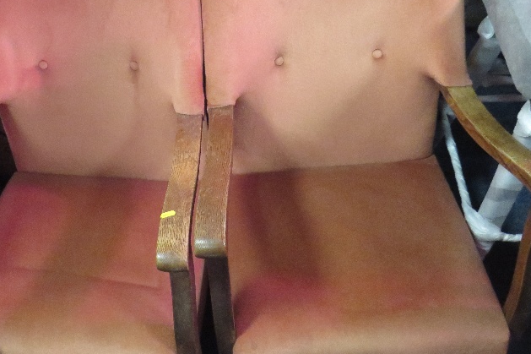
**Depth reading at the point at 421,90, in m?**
about 1.36 m

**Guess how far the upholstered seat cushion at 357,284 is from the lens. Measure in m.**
about 1.24 m

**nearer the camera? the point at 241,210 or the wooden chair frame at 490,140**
the wooden chair frame at 490,140

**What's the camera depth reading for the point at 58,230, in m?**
about 1.42 m

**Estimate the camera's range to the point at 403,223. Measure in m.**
about 1.33 m

